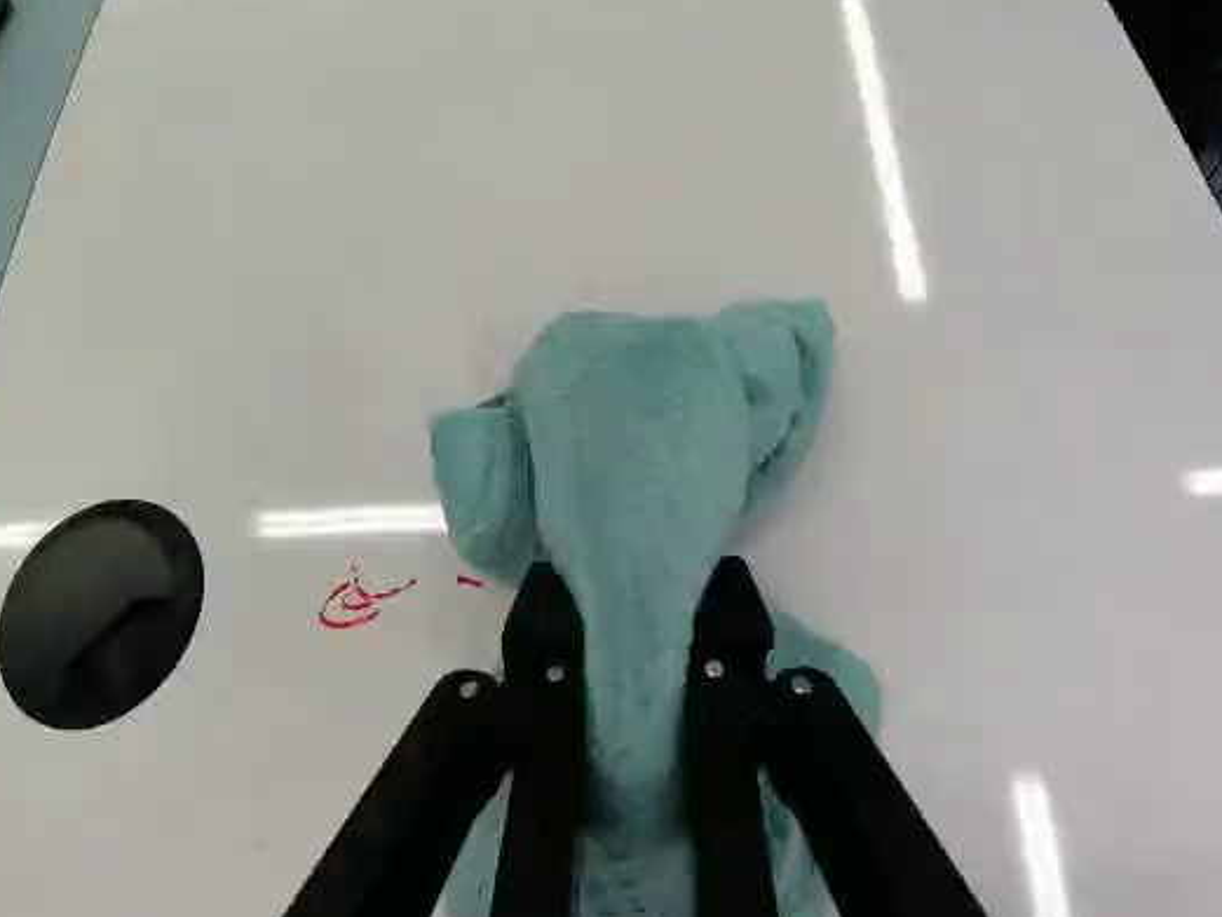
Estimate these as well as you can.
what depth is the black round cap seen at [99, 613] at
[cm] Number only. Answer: 22.0
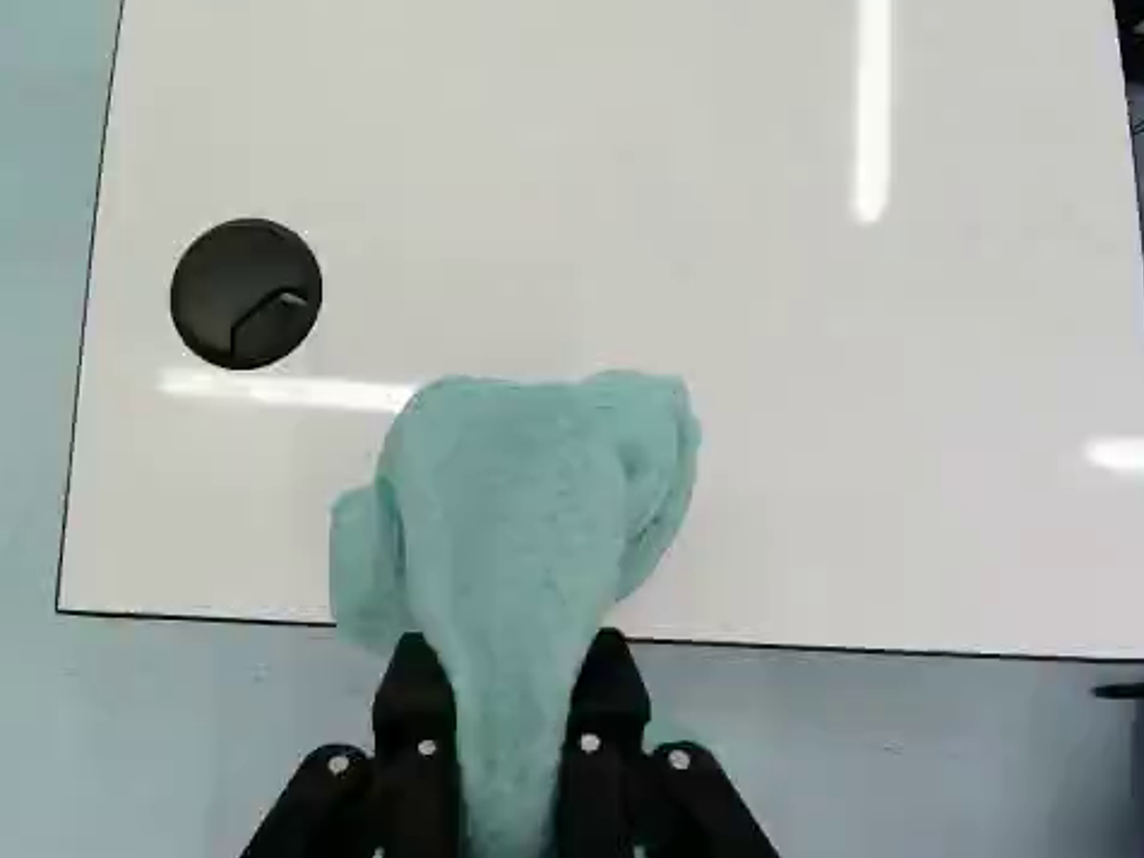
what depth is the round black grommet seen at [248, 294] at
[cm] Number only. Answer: 33.0
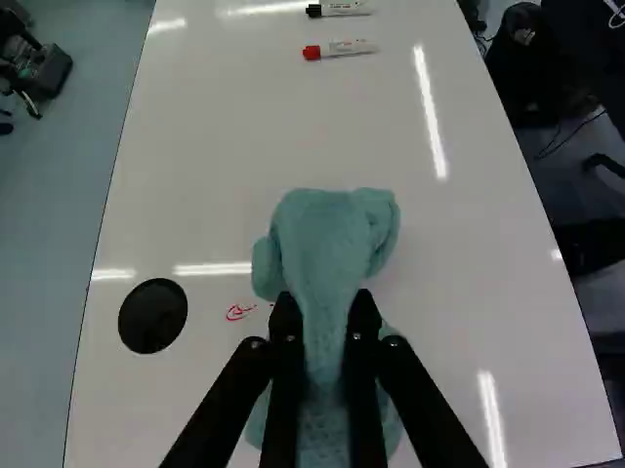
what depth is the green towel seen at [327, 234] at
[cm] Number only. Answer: 13.3
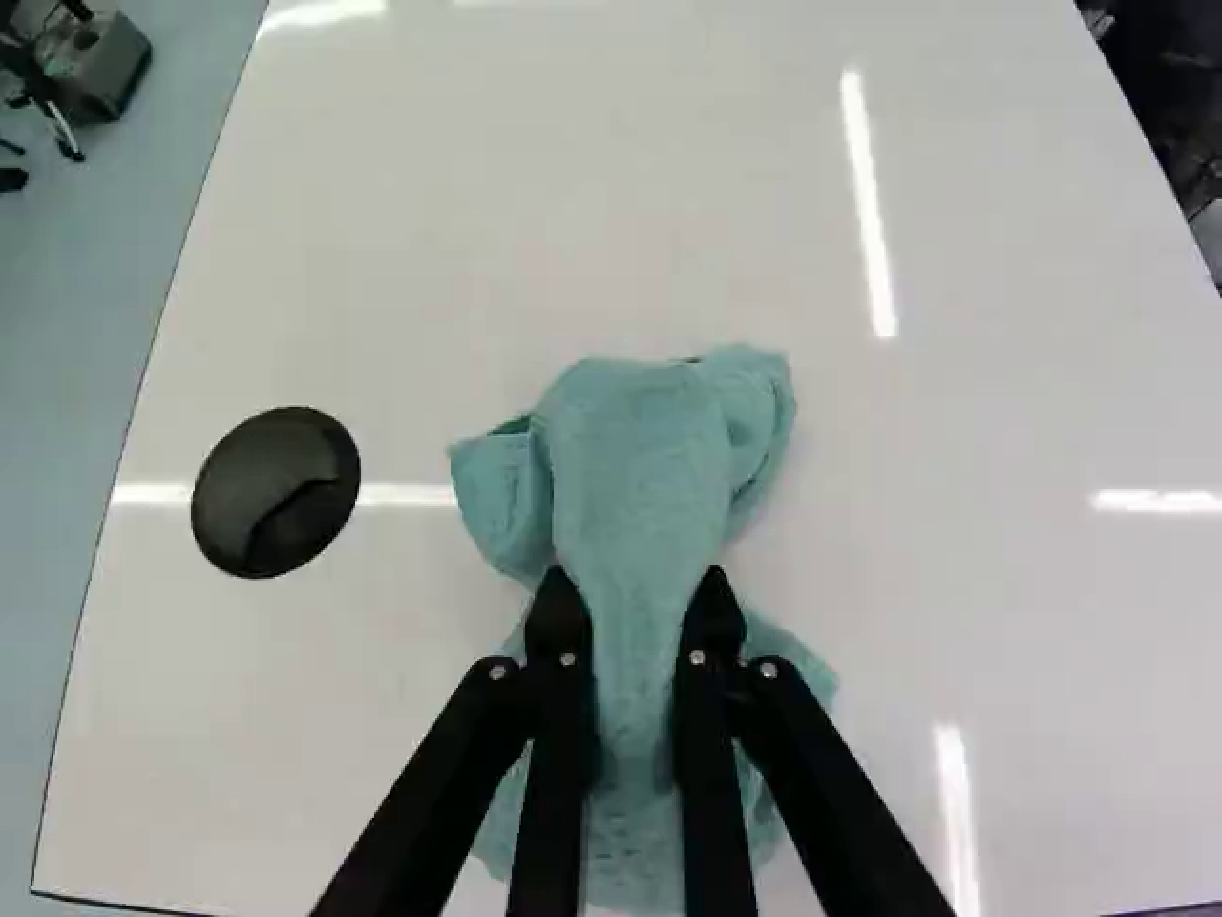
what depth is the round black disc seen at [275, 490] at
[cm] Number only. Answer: 22.9
